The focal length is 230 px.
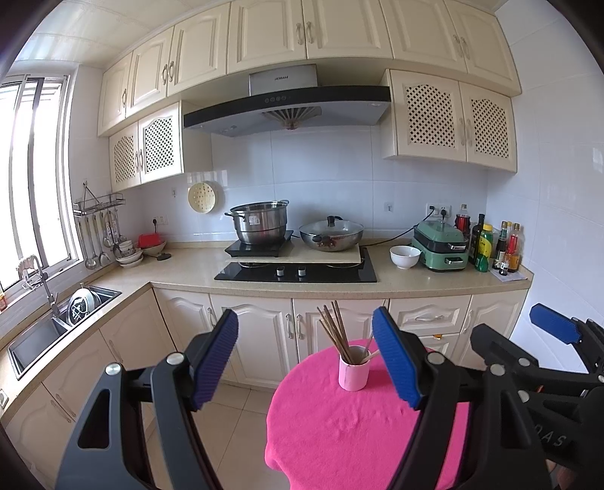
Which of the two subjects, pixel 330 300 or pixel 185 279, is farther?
pixel 185 279

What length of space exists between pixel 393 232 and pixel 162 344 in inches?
62.14

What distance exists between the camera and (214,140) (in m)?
1.339

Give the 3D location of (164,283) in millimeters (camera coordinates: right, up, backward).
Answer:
(-738, -165, -1064)

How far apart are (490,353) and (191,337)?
140.4 centimetres

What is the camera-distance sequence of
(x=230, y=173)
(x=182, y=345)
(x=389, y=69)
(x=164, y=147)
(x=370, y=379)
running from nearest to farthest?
(x=370, y=379) < (x=389, y=69) < (x=164, y=147) < (x=182, y=345) < (x=230, y=173)

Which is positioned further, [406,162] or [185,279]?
[406,162]

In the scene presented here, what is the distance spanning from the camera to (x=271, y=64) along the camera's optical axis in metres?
0.769

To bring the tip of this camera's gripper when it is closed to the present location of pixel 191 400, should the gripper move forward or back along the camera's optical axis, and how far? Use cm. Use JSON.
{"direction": "back", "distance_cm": 6.9}

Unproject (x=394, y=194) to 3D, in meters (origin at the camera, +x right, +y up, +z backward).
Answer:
(0.540, 0.348, -1.290)

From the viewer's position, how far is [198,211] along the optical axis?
146.8 centimetres

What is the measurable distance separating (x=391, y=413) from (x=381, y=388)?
93mm

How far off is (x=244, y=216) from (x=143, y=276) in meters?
0.745

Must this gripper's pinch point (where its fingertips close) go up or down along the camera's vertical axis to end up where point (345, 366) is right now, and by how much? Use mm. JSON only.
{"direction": "down", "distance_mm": 248}

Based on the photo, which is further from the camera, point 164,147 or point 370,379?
point 164,147

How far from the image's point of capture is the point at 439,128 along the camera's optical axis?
2.780ft

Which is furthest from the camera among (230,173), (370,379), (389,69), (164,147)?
(230,173)

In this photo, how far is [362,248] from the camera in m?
1.335

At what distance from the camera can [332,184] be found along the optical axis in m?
1.336

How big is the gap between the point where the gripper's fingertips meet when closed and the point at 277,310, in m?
0.903

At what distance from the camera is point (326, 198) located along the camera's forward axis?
1.370 meters

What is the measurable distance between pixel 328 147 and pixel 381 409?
1290 millimetres

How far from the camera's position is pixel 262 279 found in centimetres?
105.4

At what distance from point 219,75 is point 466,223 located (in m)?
1.510

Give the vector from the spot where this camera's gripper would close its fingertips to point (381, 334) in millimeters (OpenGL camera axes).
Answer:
(39, -6, 24)

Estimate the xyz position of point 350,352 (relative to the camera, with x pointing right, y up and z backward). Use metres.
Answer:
(0.124, -0.268, -0.570)

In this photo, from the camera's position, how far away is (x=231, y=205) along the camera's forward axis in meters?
1.483
